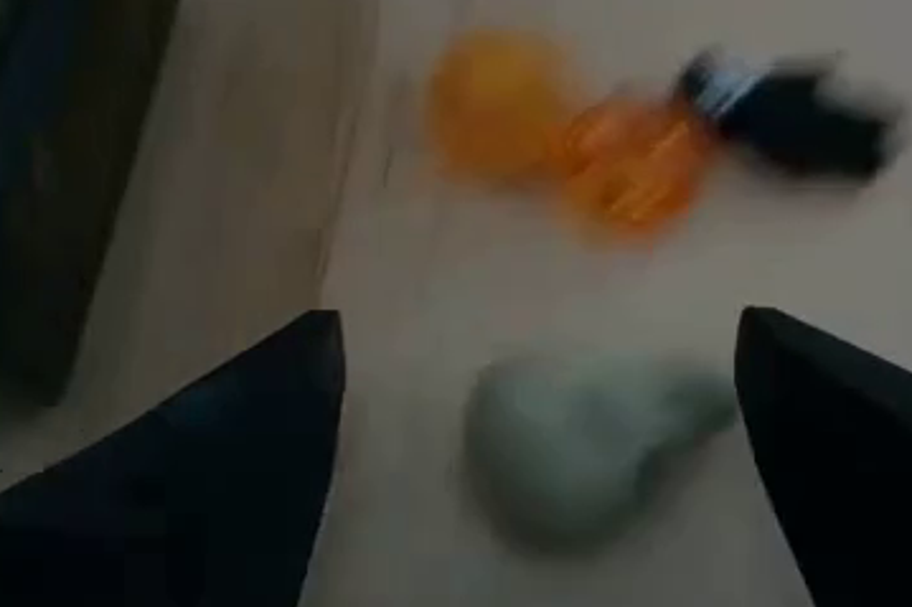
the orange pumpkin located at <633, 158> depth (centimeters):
12.7
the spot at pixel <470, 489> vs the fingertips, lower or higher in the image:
lower
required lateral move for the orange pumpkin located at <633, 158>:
right
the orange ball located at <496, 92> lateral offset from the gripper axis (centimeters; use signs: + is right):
-0.5
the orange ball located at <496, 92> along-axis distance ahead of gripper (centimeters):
3.1
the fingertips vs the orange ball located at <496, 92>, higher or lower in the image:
lower
